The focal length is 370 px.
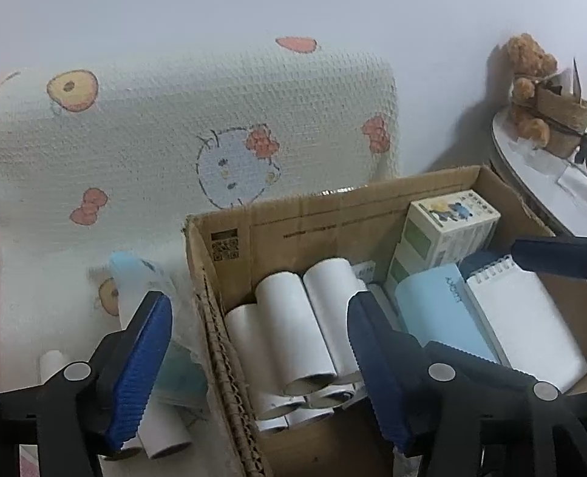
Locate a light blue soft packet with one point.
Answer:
[142, 281]

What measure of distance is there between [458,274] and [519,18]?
2.267 ft

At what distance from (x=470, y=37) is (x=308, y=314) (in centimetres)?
63.1

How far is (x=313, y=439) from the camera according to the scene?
12.45 inches

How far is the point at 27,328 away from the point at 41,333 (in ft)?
0.071

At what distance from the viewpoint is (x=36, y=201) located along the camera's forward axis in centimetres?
38.7

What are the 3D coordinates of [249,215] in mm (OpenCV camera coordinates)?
(-36, -19, 305)

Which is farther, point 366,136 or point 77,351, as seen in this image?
point 366,136

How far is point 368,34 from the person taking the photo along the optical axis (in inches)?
20.98

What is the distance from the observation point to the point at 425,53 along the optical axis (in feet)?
1.943

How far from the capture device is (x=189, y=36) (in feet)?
1.408

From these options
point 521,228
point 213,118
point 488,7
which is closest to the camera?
point 521,228

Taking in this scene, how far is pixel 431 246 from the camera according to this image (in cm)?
33.4

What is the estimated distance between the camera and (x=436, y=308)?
0.938 ft

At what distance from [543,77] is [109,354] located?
89.8cm

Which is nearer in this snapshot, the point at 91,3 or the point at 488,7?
the point at 91,3

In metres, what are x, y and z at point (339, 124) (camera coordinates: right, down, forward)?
(0.062, -0.149, 0.472)

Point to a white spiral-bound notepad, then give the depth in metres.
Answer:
[525, 328], 0.254 metres

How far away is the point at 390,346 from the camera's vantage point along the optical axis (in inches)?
3.53
